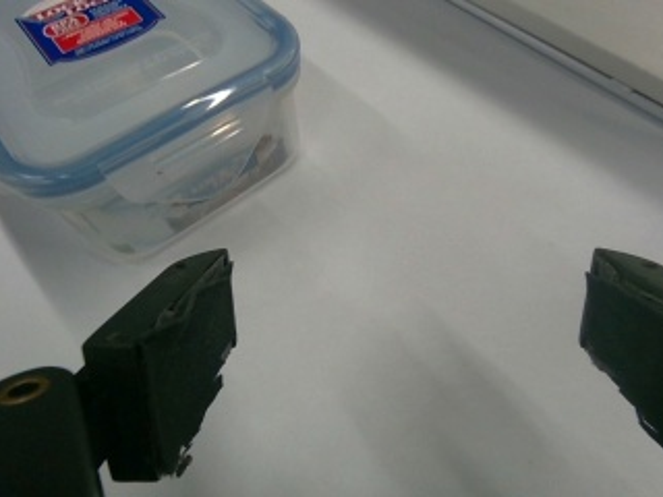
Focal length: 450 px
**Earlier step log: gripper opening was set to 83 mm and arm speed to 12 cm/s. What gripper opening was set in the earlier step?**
The gripper opening was set to 83 mm.

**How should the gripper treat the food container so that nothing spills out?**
Keep it level, grip gently

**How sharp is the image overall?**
Slightly soft and grainy

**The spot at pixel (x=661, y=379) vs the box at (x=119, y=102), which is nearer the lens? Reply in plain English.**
Should be the spot at pixel (x=661, y=379).

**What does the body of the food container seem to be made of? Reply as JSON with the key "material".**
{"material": "clear plastic"}

